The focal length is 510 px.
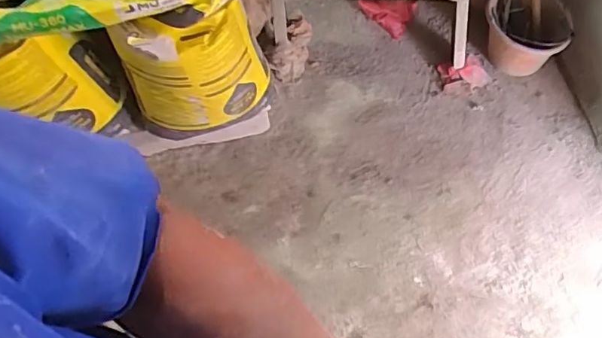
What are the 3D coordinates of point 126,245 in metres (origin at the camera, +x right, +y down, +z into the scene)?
(-0.102, 0.045, 0.351)

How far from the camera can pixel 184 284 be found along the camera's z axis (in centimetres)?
36.2

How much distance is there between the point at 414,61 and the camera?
5.427ft

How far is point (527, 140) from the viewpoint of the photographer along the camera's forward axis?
1.45m

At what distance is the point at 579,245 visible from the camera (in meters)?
1.30

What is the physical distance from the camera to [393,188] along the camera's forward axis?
1.44 meters

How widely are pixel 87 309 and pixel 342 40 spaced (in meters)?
1.53

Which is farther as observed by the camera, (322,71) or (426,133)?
(322,71)

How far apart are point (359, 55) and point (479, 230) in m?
0.71

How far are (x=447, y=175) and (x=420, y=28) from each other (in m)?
0.55

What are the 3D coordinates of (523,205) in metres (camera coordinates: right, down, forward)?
(0.628, 0.109, 1.365)

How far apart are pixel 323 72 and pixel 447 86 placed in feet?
1.34

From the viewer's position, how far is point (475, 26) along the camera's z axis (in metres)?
1.75

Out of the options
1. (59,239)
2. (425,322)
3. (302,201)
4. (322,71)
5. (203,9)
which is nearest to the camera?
(59,239)

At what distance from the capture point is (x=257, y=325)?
0.35 metres

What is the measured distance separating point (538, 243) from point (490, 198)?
17.8cm

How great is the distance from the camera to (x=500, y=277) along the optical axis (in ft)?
4.24

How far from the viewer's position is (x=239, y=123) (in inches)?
57.67

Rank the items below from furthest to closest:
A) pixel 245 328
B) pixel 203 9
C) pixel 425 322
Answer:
pixel 425 322 > pixel 203 9 > pixel 245 328

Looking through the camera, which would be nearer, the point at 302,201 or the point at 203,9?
the point at 203,9

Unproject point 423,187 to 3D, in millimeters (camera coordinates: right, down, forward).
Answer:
(354, 55, 1438)

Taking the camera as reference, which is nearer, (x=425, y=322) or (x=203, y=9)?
(x=203, y=9)

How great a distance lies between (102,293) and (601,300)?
1287 millimetres
